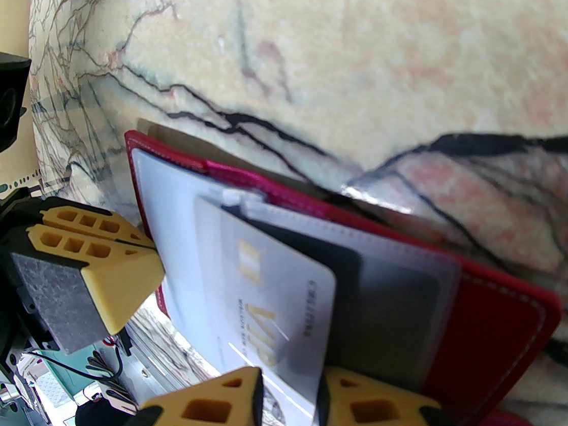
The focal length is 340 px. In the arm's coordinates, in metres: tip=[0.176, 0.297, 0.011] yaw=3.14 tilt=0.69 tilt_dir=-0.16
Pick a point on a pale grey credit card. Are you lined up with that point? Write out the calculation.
Pale grey credit card: at (274, 277)
Where the gripper would land, going straight down: (301, 353)
Error right in the image: about -0.007 m
Error up in the image: about 0.026 m
Image right, in the arm's axes = (cos(yaw), sin(yaw)) = (cos(3.14), sin(3.14)) = (-1.000, 0.002)
Image up, in the arm's axes = (-sin(yaw), cos(yaw)) = (-0.002, -1.000)
Move = error right * image right + error up * image up = -0.007 * (-1.000, 0.002) + 0.026 * (-0.002, -1.000) = (0.007, -0.026) m
Target = tip + move = (0.176, 0.297) + (0.007, -0.026) = (0.183, 0.271) m
Distance to move = sqrt(0.007^2 + (-0.026)^2) = 0.027 m
Lined up (within 0.02 m)? 0.027 >= 0.02, so no
